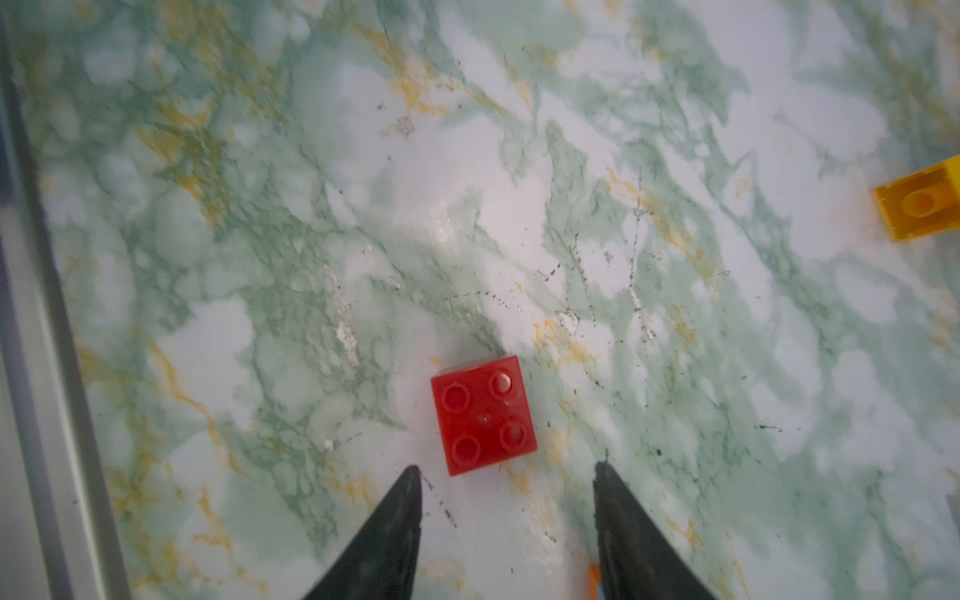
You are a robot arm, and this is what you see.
The true width of the red brick is 3.2 cm.
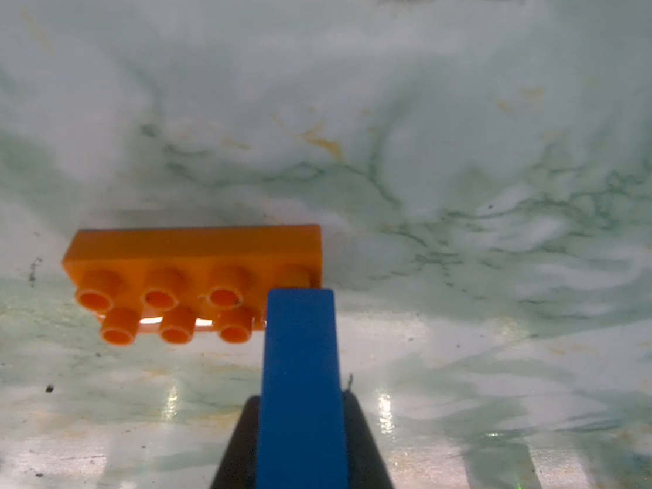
The true width of the small orange plate is 2.6 cm.
